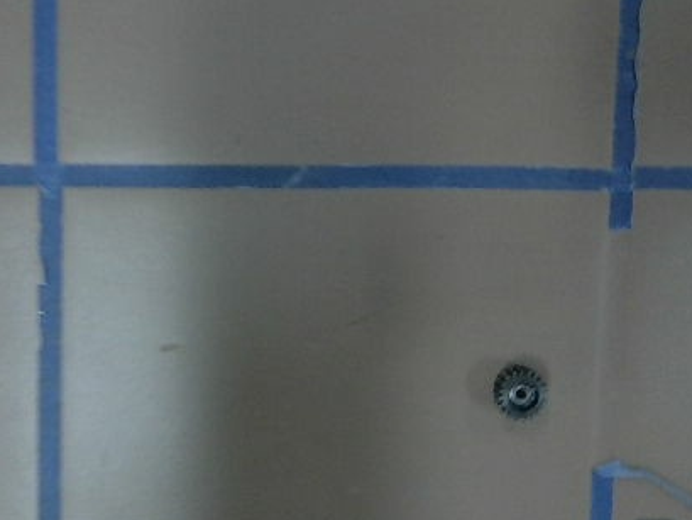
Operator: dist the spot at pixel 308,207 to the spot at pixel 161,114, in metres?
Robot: Roughly 0.08 m in a straight line.
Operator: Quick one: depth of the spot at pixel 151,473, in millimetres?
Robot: It's roughly 357 mm from the lens.
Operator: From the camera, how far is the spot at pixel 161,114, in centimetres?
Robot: 34 cm, roughly.
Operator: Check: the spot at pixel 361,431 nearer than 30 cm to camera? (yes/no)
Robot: no
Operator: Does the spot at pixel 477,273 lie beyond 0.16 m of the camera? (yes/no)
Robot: yes
